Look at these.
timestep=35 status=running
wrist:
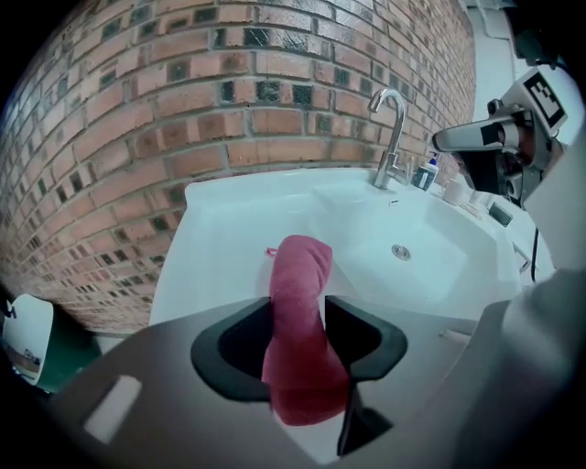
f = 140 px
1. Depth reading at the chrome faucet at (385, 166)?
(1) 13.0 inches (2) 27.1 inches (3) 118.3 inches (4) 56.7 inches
1
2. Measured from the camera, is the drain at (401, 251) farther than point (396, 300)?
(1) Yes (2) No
1
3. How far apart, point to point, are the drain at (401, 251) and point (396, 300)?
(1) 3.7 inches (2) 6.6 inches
2
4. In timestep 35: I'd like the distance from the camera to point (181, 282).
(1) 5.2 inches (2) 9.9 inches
1
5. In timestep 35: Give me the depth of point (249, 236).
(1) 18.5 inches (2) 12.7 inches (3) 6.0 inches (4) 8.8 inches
4
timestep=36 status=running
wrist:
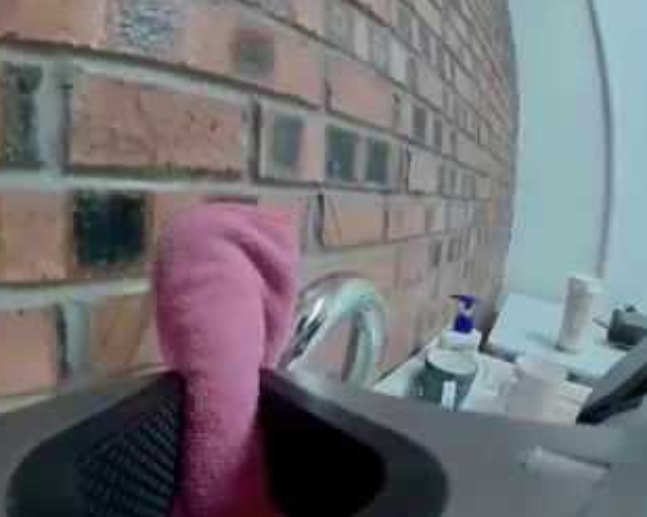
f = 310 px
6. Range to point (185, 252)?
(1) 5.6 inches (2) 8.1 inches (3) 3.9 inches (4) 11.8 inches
3
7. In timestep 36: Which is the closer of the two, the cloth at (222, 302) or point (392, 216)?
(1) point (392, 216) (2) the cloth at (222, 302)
2
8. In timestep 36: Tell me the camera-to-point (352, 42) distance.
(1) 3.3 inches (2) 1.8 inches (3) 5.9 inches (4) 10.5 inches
4
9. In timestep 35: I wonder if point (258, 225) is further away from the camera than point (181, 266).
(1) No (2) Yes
2
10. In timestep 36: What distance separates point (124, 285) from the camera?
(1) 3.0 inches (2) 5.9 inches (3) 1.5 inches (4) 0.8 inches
2
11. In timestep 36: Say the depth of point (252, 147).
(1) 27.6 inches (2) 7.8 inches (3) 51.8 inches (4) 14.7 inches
2
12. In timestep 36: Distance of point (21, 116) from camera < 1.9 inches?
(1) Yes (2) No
2
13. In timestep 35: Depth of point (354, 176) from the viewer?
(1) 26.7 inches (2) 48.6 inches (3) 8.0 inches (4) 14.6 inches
4
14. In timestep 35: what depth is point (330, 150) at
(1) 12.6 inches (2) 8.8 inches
1
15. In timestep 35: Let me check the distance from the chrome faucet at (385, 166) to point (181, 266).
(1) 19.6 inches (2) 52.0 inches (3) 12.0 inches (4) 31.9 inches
1
